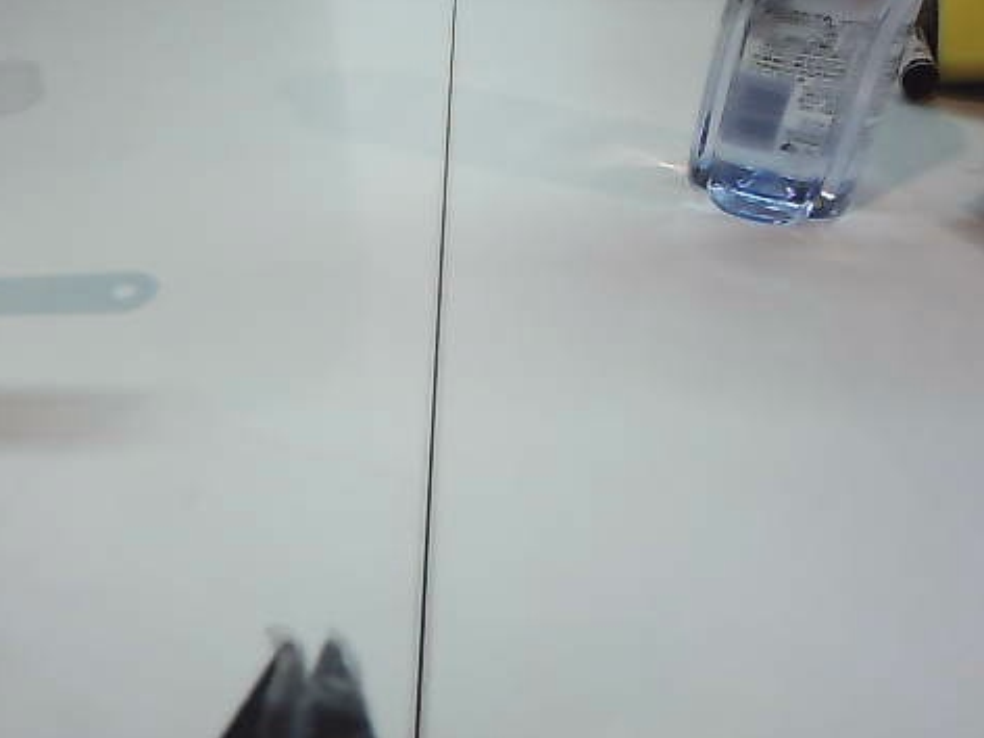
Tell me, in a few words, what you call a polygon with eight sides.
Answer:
An octagon
How far past the fingertips, in the pointing direction, is the bottle near (x=818, y=1)? Round it.
Answer:
26 centimeters.
so is the bottle near (x=818, y=1) left of the tool tip or what
(Y/N)
Answer:
N.
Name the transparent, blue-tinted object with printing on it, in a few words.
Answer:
A clear plastic bottle
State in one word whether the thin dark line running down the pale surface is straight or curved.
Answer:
Straight
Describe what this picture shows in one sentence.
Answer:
A clear bluish bottle with a printed label stands on a pale, glossy surface crossed by a thin dark line, with the dark tips of a gripper at the bottom edge and part of a yellow object at the upper right.
